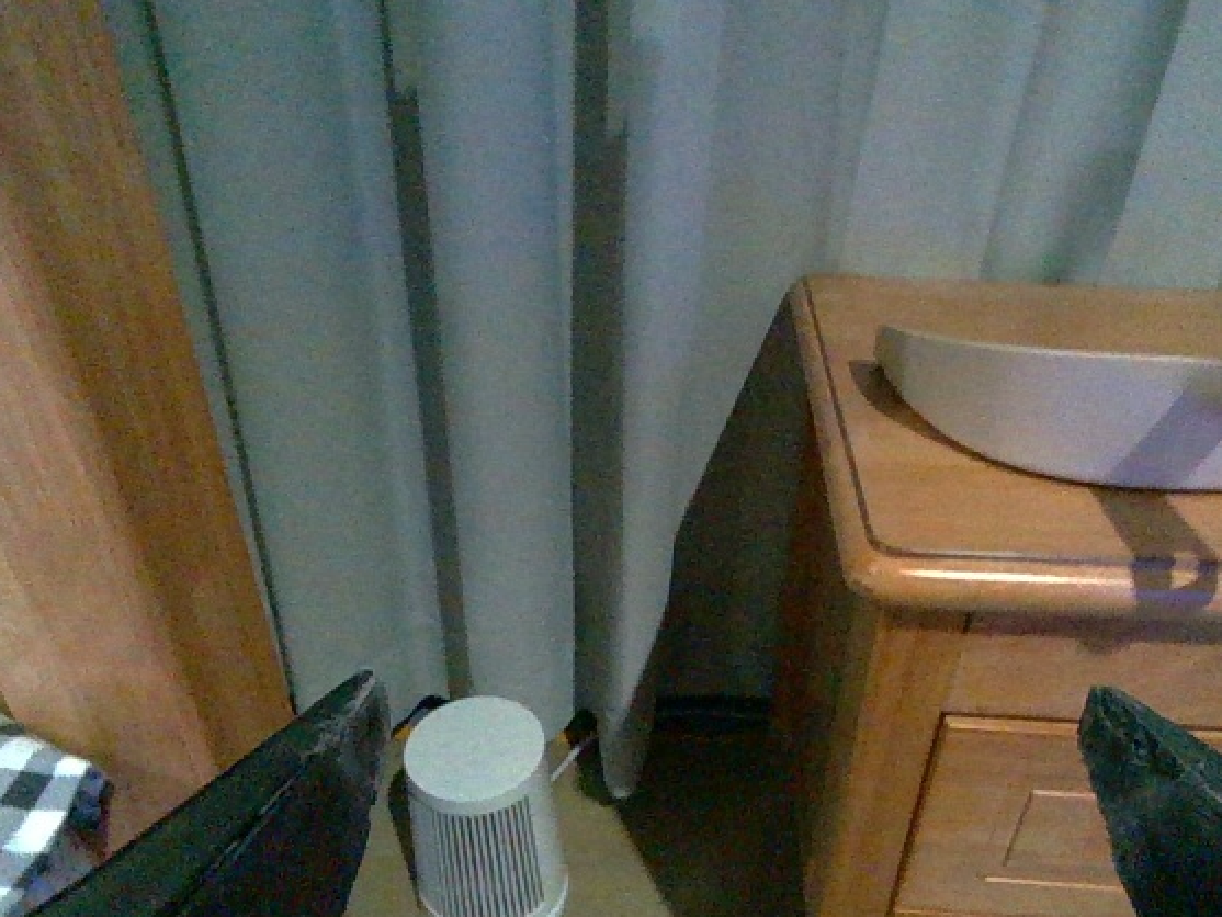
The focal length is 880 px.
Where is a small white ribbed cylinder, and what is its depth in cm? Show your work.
Position in the image: (481, 823)
Endpoints: (411, 838), (558, 817)
Size in pixels = sqrt((558 - 411)^2 + (838 - 817)^2) = 148 px
Physical size: about 13.2 cm
Distance = focal length * physical size / size in pixels = 880 * 13.2 / 148 = 78.5 cm
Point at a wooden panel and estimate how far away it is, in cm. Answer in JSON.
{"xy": [66, 428], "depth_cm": 23.6}
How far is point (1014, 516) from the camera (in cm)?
38.6
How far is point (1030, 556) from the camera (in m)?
0.362
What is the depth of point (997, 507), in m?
0.393
